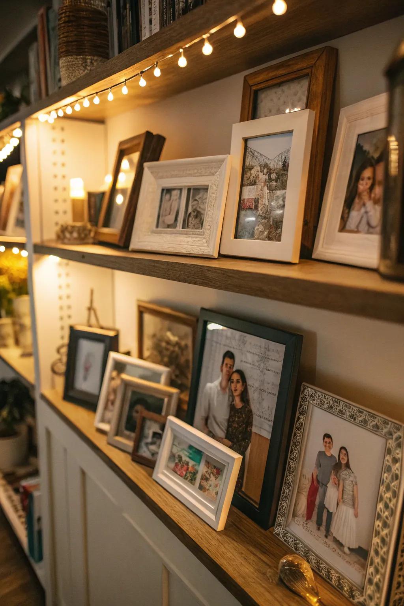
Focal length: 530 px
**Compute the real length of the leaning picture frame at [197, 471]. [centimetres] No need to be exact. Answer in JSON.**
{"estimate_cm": 20}

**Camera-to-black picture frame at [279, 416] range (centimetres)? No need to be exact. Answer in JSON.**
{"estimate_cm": 86}

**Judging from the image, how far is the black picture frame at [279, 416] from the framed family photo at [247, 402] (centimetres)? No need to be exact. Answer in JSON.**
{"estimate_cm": 8}

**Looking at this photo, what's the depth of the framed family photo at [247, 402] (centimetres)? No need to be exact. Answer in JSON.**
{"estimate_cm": 93}

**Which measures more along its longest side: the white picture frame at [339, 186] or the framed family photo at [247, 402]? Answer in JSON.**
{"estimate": "framed family photo"}

